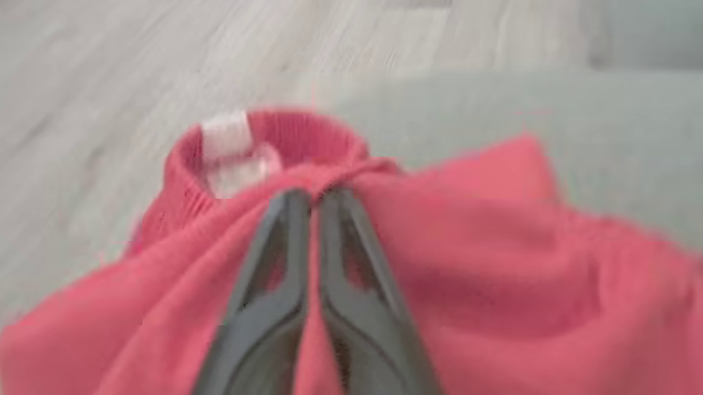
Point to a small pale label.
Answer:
[232,152]

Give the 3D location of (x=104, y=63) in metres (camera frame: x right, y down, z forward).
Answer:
(-0.484, -0.264, 1.227)

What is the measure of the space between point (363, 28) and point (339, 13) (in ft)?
0.273

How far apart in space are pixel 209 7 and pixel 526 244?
4.255 ft

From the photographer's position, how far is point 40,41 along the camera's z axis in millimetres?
1357

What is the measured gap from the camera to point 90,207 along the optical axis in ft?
2.974

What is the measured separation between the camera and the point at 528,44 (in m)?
1.028

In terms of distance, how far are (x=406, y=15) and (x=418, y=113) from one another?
2.890 ft

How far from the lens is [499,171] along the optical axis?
180mm

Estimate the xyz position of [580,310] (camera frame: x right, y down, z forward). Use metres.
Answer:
(0.047, 0.023, 0.139)

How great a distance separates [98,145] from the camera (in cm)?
102.1

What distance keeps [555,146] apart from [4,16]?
5.216 feet

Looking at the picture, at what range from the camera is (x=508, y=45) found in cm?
103.3

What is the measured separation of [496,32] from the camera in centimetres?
106.8

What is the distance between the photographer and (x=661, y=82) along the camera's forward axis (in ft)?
1.043
